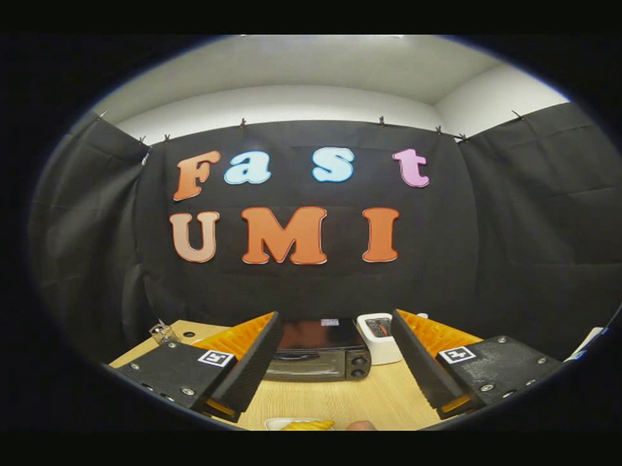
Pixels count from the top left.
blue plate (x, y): Blue plate not found
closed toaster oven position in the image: (319, 352)
